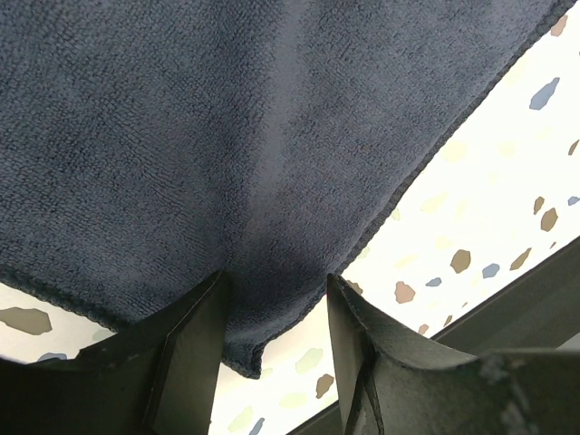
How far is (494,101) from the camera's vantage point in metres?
0.17

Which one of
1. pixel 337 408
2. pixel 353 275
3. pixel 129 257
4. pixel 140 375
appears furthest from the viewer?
pixel 337 408

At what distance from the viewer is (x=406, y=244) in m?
0.18

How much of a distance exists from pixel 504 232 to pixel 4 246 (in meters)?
0.24

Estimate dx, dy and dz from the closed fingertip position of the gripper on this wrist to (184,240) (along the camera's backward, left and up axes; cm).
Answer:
(1.4, 3.4, 1.7)

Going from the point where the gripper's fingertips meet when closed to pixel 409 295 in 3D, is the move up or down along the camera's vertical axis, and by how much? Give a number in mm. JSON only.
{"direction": "down", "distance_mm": 20}

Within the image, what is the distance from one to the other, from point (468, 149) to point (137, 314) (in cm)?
16.7

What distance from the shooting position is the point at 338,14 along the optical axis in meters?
0.12

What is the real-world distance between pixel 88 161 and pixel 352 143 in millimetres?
94

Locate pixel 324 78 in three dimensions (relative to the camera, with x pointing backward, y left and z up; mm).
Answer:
(-126, -10, 51)

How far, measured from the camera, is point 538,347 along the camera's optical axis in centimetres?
29.2

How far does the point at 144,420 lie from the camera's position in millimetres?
64

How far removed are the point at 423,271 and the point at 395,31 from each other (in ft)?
0.42

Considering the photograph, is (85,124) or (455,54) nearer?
(85,124)

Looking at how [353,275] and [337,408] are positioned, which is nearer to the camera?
[353,275]

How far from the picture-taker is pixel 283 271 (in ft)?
0.51

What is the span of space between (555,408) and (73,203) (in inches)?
5.10

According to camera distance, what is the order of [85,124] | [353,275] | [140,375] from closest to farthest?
1. [140,375]
2. [85,124]
3. [353,275]

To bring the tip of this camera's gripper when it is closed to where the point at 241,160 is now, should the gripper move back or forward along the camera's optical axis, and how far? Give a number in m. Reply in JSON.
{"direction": "back", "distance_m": 0.021}

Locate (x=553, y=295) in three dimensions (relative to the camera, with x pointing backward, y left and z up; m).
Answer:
(-0.265, -0.195, -0.057)

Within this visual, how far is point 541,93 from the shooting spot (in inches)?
6.84

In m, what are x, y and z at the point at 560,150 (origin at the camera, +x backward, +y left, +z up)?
(-0.199, -0.151, 0.040)

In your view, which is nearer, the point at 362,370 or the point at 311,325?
the point at 362,370

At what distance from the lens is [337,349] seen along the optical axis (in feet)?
0.37

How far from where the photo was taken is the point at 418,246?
7.45 inches

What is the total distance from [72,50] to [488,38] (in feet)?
0.49

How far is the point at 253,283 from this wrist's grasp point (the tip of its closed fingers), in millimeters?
11
